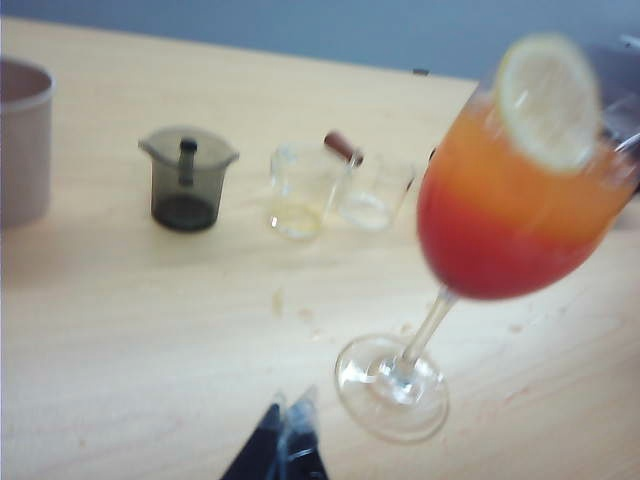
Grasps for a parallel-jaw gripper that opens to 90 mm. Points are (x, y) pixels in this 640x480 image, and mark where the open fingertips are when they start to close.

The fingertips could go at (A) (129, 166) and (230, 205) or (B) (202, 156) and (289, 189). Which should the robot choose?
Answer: A

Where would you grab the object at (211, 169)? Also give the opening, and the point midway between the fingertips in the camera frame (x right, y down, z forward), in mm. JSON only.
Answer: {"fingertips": [[123, 167], [245, 184]], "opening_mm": 89, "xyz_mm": [-108, -50, 348]}

